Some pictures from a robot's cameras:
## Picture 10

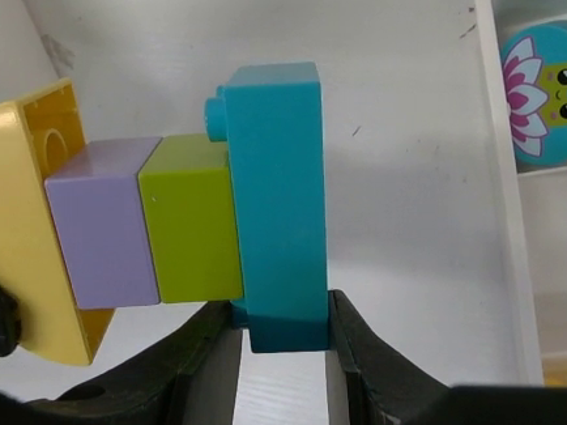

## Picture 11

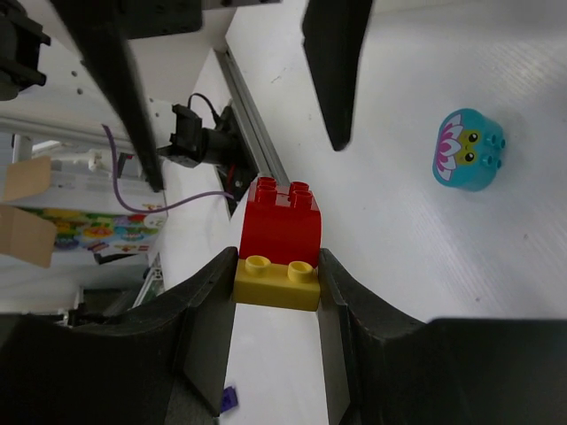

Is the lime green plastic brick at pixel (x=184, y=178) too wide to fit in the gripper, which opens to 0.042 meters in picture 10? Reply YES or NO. NO
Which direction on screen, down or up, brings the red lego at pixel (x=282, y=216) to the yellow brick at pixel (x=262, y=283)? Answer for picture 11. down
